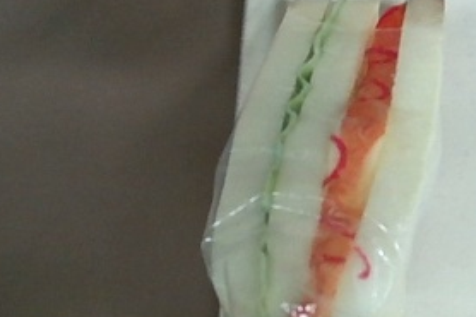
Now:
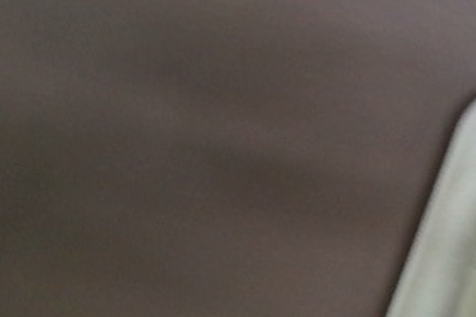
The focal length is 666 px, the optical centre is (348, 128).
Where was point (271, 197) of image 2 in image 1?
[10, 126]
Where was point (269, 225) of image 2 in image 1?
[21, 167]
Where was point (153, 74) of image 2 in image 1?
out of view
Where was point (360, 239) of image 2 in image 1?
[158, 159]
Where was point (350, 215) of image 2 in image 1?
[133, 127]
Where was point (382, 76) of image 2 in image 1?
out of view
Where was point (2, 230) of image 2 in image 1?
out of view
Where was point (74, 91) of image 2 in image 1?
out of view
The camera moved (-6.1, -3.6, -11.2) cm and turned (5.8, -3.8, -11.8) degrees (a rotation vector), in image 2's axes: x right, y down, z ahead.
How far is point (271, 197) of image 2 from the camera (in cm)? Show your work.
Match in image 1: (10, 126)
Lens distortion: small
With the camera's turn undone = (10, 126) rotated by (-5.8, 3.8, 11.8) degrees = (64, 129)
Disparity in x = 64 - 271 = -207 px
Pixels from centre = 64 - 348 = -284 px
Depth = (focal length * move right - pixels from centre * move ahead) / disparity = (666 * (-6.1) - (-284) * (-11.2)) / (-207) = (-4062.6 - 3180.8) / (-207) = -7243.4 / (-207) = 35.0 cm
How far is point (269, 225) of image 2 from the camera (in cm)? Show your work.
Match in image 1: (21, 167)
Lens distortion: small
With the camera's turn undone = (21, 167) rotated by (-5.8, 3.8, 11.8) degrees = (64, 171)
Disparity in x = 64 - 269 = -205 px
Pixels from centre = 64 - 348 = -284 px
Depth = (focal length * move right - pixels from centre * move ahead) / disparity = (666 * (-6.1) - (-284) * (-11.2)) / (-205) = (-4062.6 - 3180.8) / (-205) = -7243.4 / (-205) = 35.3 cm
